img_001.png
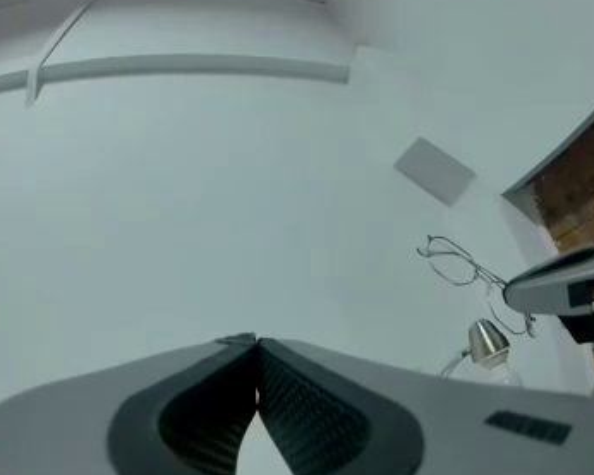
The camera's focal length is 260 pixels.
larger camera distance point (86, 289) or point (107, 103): Point (107, 103).
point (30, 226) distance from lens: 40.4 cm.
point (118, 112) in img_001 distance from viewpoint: 60.6 cm.
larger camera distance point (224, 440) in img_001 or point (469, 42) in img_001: Point (469, 42) in img_001.
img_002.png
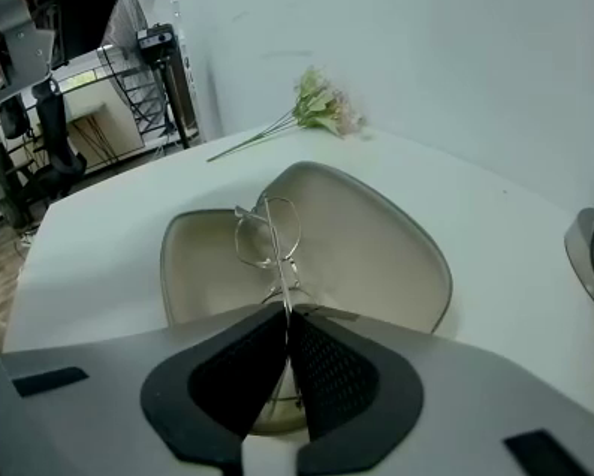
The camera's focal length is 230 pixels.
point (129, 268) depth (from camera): 19.5 cm.
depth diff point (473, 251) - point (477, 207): -3.7 cm.
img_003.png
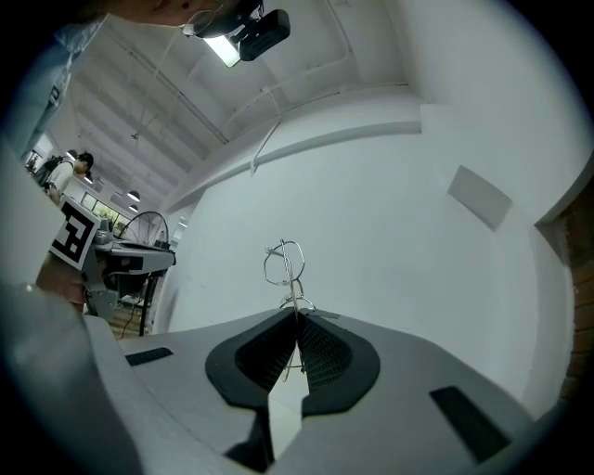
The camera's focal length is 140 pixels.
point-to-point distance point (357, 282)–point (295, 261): 24.8 cm.
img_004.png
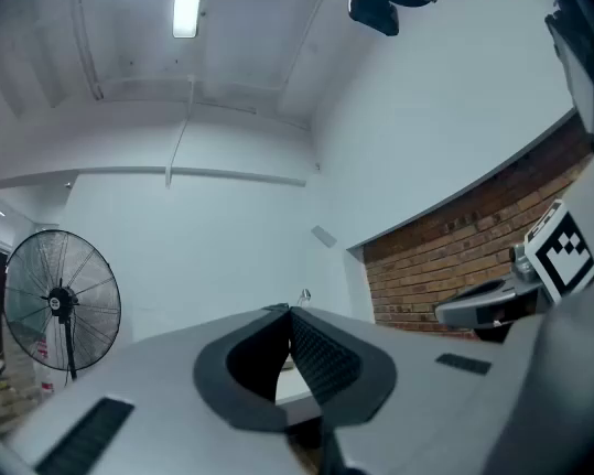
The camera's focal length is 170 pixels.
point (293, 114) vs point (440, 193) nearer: Point (440, 193).
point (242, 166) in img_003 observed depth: 118.3 cm.
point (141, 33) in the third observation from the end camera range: 59.6 cm.
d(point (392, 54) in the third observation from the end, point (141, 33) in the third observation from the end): 105.1 cm.
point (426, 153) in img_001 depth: 70.4 cm.
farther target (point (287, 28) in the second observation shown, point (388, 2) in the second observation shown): Point (287, 28) in the second observation shown.
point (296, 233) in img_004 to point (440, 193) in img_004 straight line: 100.6 cm.
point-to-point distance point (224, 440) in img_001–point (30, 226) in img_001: 66.3 cm.
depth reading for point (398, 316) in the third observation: 31.2 cm.
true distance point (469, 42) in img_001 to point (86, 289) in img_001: 123.6 cm.
